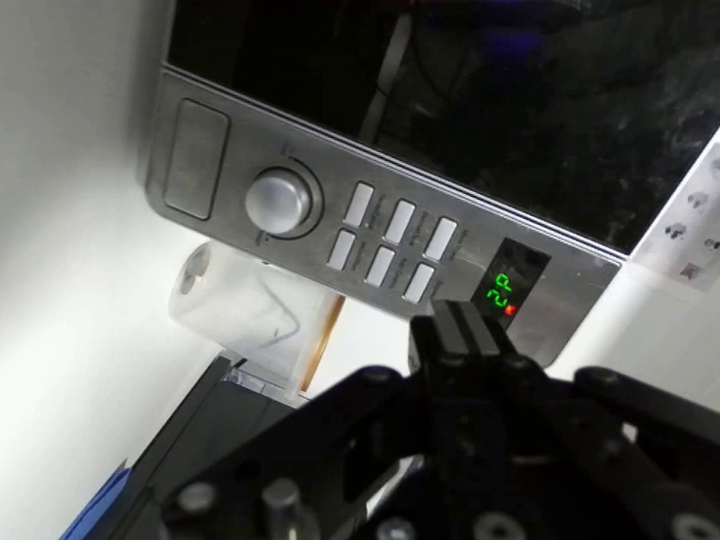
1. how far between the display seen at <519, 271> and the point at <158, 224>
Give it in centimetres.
23.5 cm
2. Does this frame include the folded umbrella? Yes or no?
no
